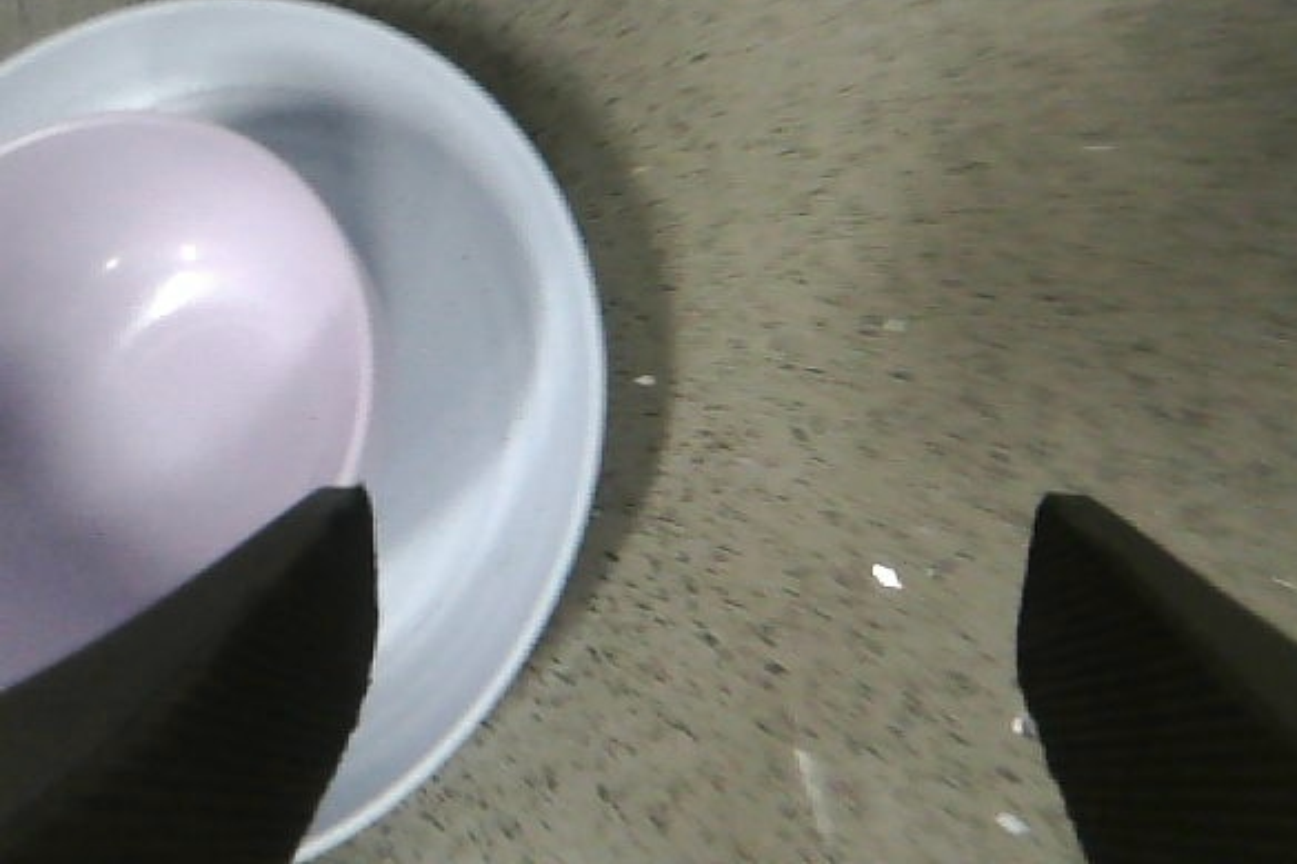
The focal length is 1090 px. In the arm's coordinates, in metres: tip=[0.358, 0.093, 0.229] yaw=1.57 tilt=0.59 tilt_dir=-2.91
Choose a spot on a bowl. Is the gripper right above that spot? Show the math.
Bowl: pixel (185, 314)
Going straight down, the gripper lands at: (790, 541)
Offset right in the image ≈ -0.162 m
Offset up in the image ≈ 0.057 m
Image right, in the arm's axes = (cos(yaw), sin(yaw)) = (cos(1.57), sin(1.57)) = (0.001, 1.000)
Image up, in the arm's axes = (-sin(yaw), cos(yaw)) = (-1.000, 0.001)
Move = offset right × image right + offset up × image up = -0.162 × (0.001, 1.000) + 0.057 × (-1.000, 0.001) = (-0.057, -0.162) m
New position = tip + move = (0.358, 0.093) + (-0.057, -0.162) = (0.301, -0.069) m
Distance to move = √((-0.057)² + (-0.162)²) = 0.172 m
Lined up (within 0.02 m)? 0.172 ≥ 0.02, so no
